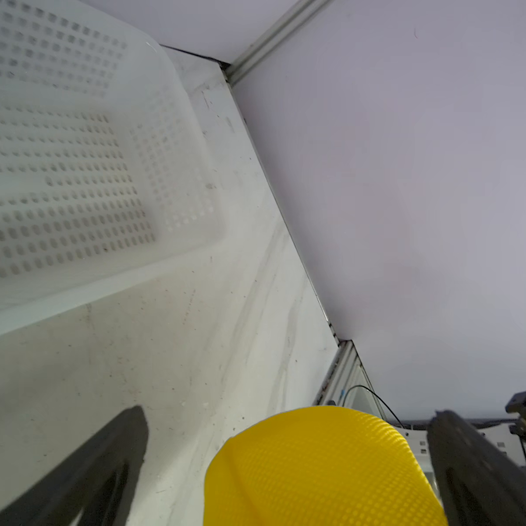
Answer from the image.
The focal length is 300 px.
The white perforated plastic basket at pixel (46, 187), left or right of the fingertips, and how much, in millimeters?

left 267 mm

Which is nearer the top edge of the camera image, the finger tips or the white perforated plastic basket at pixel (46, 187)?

the white perforated plastic basket at pixel (46, 187)

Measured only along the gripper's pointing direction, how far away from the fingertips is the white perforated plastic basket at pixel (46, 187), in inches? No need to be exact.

about 10 in

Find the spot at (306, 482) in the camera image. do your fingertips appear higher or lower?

higher

